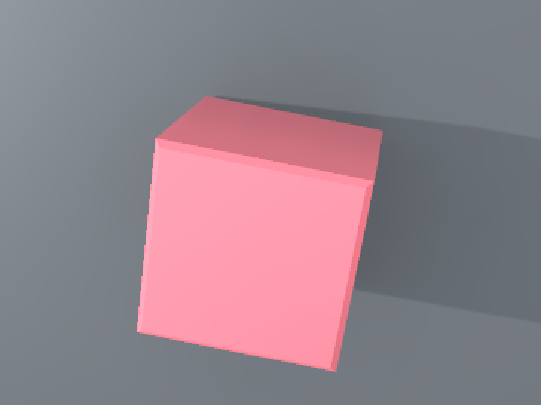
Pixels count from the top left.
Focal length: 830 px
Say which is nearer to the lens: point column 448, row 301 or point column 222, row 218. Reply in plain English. Between point column 448, row 301 and point column 222, row 218, the one closer to the camera is point column 222, row 218.
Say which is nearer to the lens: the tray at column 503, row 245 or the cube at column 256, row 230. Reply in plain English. Between the tray at column 503, row 245 and the cube at column 256, row 230, the one closer to the camera is the cube.
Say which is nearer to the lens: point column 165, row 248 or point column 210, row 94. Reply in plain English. Between point column 165, row 248 and point column 210, row 94, the one closer to the camera is point column 165, row 248.
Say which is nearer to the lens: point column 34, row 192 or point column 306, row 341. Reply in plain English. Between point column 34, row 192 and point column 306, row 341, the one closer to the camera is point column 306, row 341.
